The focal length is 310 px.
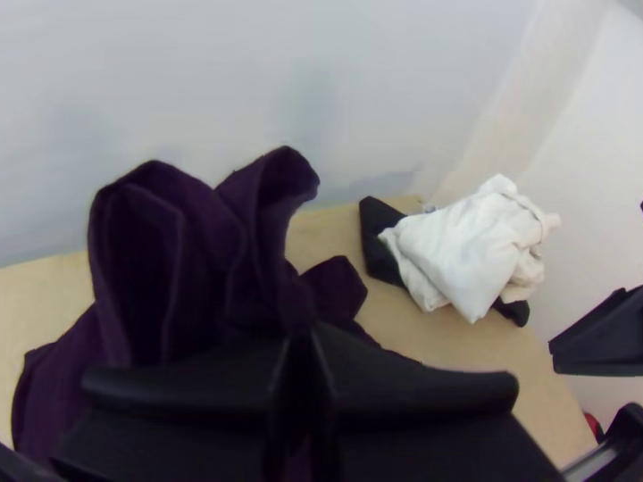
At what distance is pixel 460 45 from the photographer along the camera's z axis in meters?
0.461

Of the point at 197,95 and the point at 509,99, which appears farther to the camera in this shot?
the point at 509,99

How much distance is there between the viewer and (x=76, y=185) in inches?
10.40

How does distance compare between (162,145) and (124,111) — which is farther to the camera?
(162,145)

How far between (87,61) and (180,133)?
0.480 ft

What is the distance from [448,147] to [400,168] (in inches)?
7.36

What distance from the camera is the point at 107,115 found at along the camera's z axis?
242 mm

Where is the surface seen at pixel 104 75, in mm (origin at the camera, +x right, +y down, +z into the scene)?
(-205, -164, 211)

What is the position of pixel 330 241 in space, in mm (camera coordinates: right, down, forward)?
(13, 1, 429)

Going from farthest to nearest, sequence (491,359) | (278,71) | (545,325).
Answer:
(545,325) → (491,359) → (278,71)

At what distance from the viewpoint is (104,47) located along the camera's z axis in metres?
0.191

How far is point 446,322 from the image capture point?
15.46 inches

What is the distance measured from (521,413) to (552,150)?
150.9cm

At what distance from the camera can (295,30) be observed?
299mm

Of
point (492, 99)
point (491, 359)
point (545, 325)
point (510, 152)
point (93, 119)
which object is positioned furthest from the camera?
point (545, 325)

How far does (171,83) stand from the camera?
265 mm

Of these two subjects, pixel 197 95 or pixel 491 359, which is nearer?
pixel 197 95

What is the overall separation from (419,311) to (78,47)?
1.624 feet

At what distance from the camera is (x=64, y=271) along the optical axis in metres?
0.253

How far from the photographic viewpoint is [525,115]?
90.4cm

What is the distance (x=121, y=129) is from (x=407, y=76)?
0.440m

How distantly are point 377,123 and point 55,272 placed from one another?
530 millimetres

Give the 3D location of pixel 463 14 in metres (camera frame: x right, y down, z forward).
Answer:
(0.268, -0.410, 0.402)
